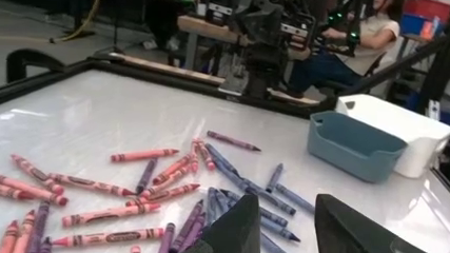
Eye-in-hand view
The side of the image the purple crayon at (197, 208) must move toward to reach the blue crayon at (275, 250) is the right.
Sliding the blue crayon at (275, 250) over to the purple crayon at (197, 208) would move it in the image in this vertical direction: up.
